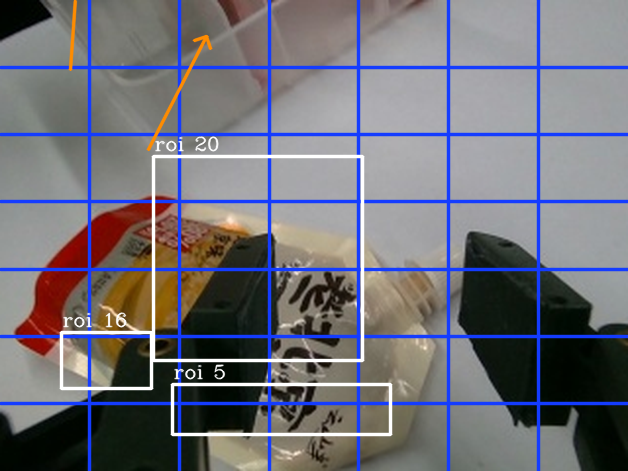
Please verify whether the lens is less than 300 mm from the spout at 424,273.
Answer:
yes
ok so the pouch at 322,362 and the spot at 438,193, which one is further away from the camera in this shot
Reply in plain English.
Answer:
The spot at 438,193, I'd say.
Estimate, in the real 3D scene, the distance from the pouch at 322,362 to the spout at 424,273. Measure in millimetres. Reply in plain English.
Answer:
My estimate is 48 mm.
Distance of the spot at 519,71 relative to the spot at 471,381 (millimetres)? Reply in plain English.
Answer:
The distance is about 172 mm.
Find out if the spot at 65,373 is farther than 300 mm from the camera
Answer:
no
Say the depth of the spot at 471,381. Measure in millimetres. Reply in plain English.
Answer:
Depth: 142 mm.
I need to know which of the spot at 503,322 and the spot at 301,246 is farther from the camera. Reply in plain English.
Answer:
I'd go with the spot at 301,246.
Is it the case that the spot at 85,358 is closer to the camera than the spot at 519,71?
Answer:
yes
